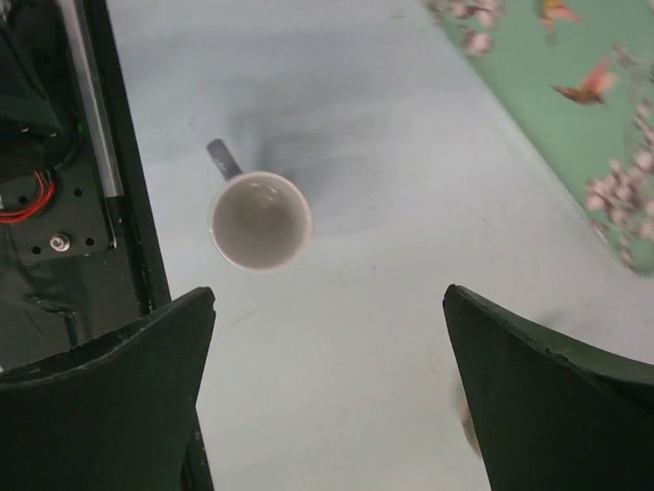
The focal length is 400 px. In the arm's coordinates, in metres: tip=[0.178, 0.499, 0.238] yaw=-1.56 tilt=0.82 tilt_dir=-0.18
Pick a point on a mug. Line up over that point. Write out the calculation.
Mug: pixel (260, 220)
Going straight down, the gripper lands at: (295, 257)
Offset right in the picture: about -0.021 m
Offset up in the picture: about 0.023 m
Picture right, in the arm's axes = (cos(yaw), sin(yaw)) = (cos(-1.56), sin(-1.56)) = (0.011, -1.000)
Picture up, in the arm's axes = (-sin(yaw), cos(yaw)) = (1.000, 0.011)
Move = offset right * picture right + offset up * picture up = -0.021 * (0.011, -1.000) + 0.023 * (1.000, 0.011) = (0.023, 0.021) m
Goal = tip + move = (0.178, 0.499) + (0.023, 0.021) = (0.201, 0.520) m
Distance to move = sqrt(0.023^2 + 0.021^2) = 0.031 m
Lined up before the move (within 0.02 m)? 0.031 >= 0.02, so no
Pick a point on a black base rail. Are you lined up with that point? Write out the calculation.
Black base rail: pixel (61, 205)
Going straight down, the gripper lands at: (295, 257)
Offset right in the picture: about -0.174 m
Offset up in the picture: about 0.038 m
Picture right, in the arm's axes = (cos(yaw), sin(yaw)) = (cos(-1.56), sin(-1.56)) = (0.011, -1.000)
Picture up, in the arm's axes = (-sin(yaw), cos(yaw)) = (1.000, 0.011)
Move = offset right * picture right + offset up * picture up = -0.174 * (0.011, -1.000) + 0.038 * (1.000, 0.011) = (0.036, 0.174) m
Goal = tip + move = (0.178, 0.499) + (0.036, 0.174) = (0.214, 0.673) m
Distance to move = sqrt(0.036^2 + 0.174^2) = 0.178 m
Lined up (within 0.02 m)? 0.178 >= 0.02, so no
